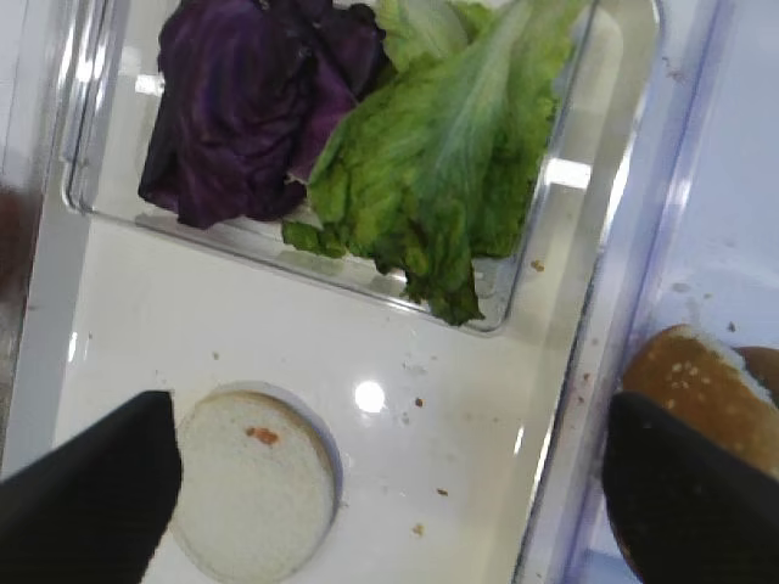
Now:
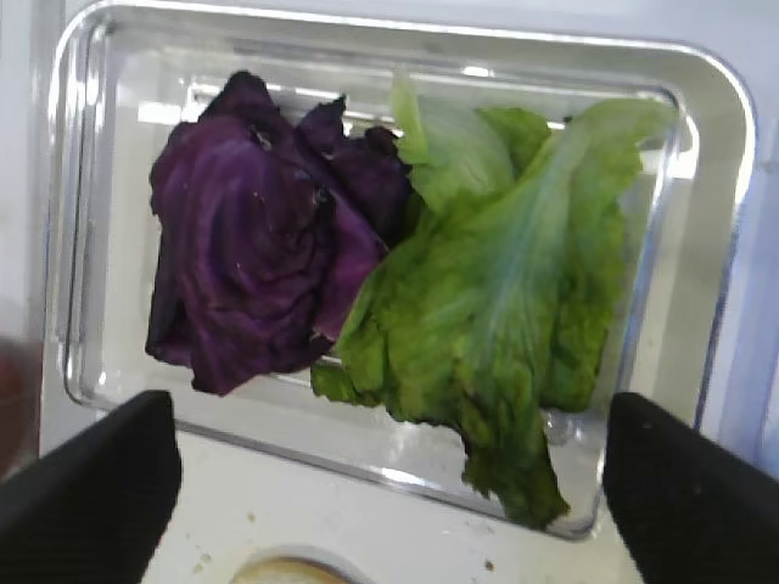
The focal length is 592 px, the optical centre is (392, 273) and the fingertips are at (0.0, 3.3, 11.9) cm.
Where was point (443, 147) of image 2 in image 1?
[413, 20]
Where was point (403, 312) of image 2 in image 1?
[365, 148]
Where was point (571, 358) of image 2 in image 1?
[500, 210]
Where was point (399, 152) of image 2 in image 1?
[376, 18]
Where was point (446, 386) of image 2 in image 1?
[395, 215]
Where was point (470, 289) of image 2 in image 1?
[423, 128]
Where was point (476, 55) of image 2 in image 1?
out of view
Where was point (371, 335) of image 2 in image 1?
[337, 175]
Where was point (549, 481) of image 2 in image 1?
[471, 299]
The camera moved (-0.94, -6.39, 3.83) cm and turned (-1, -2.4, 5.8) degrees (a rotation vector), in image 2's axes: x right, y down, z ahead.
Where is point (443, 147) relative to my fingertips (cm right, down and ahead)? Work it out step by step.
Same point in image 1: (413, 20)
Lens distortion: small
Corrected for the turn = (413, 20) rotated by (1, 2.4, -5.8) degrees = (412, 5)
Parallax in y = 5 - 147 = -142 px
Pixels from centre = 5 - 273 = -268 px
Depth = (focal length · move down - pixels from centre · move ahead) / parallax = (592 · (-6.39) - (-268) · 3.83) / (-142) = (-3782.88 - (-1026.44)) / (-142) = -2756.44 / (-142) = 19.4 cm
Right of the camera = (x - centre x) · depth / focal length = (443 - 392) · 19.4 / 592 = 1.7 cm
Down from the camera = (y - centre y) · depth / focal length = (147 - 273) · 19.4 / 592 = -4.1 cm
From the fingertips = (right, down, depth) - fingertips = (1.7, -4.1, 19.4) - (0.0, 3.3, 11.9) = (1.7, -7.4, 7.5) cm
Would closing now pinch that exact spot? no
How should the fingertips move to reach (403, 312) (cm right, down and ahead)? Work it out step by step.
Same point in image 1: (365, 148)
Lens distortion: small
Corrected for the turn = (365, 148) rotated by (1, 2.4, -5.8) degrees = (377, 140)
Parallax in y = 140 - 312 = -172 px
Pixels from centre = 140 - 273 = -133 px
Depth = (focal length · move down - pixels from centre · move ahead) / parallax = (592 · (-6.39) - (-133) · 3.83) / (-172) = (-3782.88 - (-509.39)) / (-172) = -3273.49 / (-172) = 19.0 cm
Right of the camera = (x - centre x) · depth / focal length = (403 - 392) · 19.0 / 592 = 0.4 cm
Down from the camera = (y - centre y) · depth / focal length = (312 - 273) · 19.0 / 592 = 1.3 cm
From the fingertips = (right, down, depth) - fingertips = (0.4, 1.3, 19.0) - (0.0, 3.3, 11.9) = (0.4, -2.0, 7.1) cm
Would closing now pinch that exact spot? no
